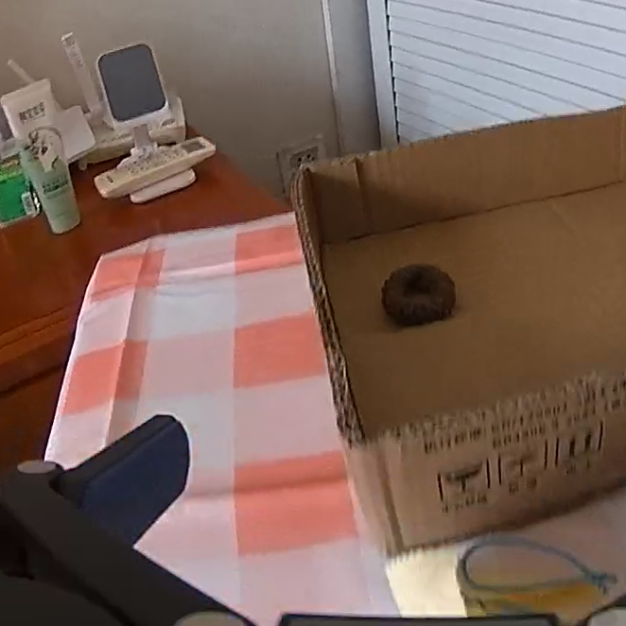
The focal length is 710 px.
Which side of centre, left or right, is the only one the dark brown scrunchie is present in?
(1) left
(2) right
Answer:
2
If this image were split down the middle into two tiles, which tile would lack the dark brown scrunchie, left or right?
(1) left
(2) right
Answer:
1
